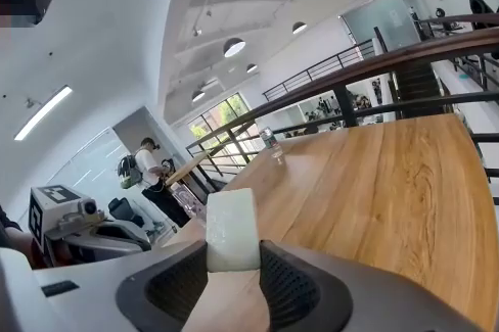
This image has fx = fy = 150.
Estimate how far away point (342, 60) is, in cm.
361.6
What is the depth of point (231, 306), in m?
0.291
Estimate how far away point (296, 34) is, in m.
4.060
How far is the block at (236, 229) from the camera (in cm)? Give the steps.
Actual span ≈ 3.6 cm
Opposite edges: (205, 231), (256, 229)
Apparent span = √((256 - 205)² + (231 - 229)²) = 51 px
Distance from the camera = focal length × actual span / apparent span = 150 × 3.6 / 51 = 10.6 cm
